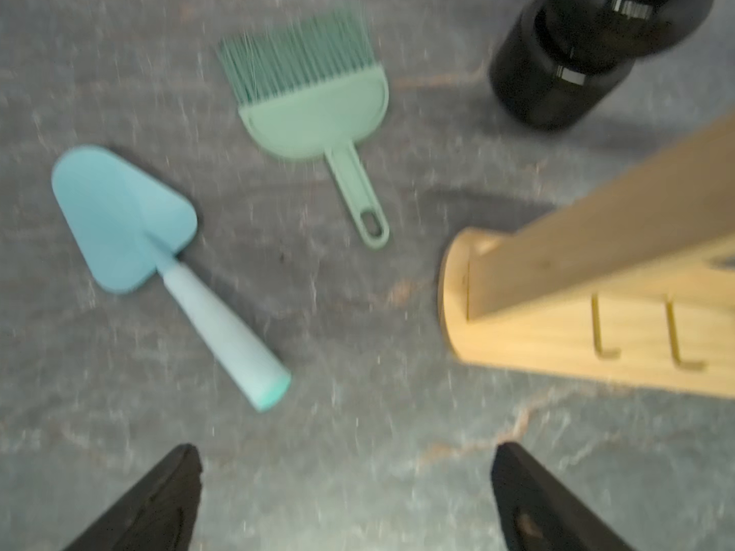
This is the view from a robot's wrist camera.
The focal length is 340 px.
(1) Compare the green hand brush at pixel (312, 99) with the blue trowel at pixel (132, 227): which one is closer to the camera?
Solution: The blue trowel, it seems.
